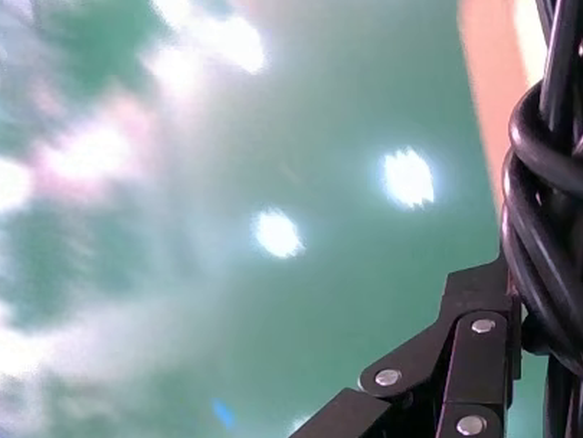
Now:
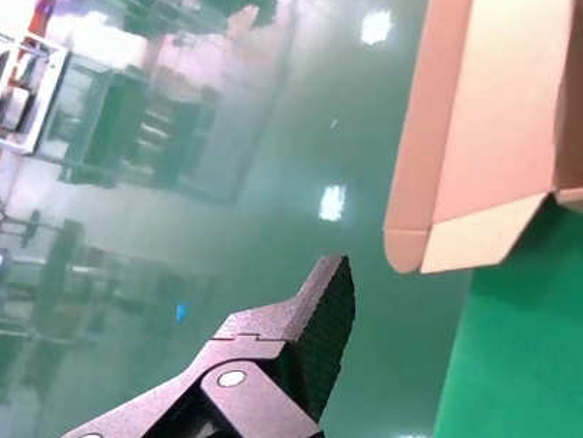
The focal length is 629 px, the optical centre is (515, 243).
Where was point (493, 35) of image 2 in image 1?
hidden
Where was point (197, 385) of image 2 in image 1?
on the gripper
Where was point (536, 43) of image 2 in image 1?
out of view
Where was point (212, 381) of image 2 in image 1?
on the gripper
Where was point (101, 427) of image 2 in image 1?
on the gripper
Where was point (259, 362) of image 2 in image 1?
on the gripper
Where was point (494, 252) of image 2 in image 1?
out of view
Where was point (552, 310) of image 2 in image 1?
out of view
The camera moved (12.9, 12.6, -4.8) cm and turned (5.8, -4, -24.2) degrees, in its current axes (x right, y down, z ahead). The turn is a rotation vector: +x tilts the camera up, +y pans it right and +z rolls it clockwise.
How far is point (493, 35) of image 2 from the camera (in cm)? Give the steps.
Match in image 1: hidden, so can't triangulate
Estimated depth ≈ 53.2 cm
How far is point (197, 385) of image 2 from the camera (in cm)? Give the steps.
Match in image 1: it moves with the camera, so can't triangulate
Estimated depth ≈ 10.7 cm
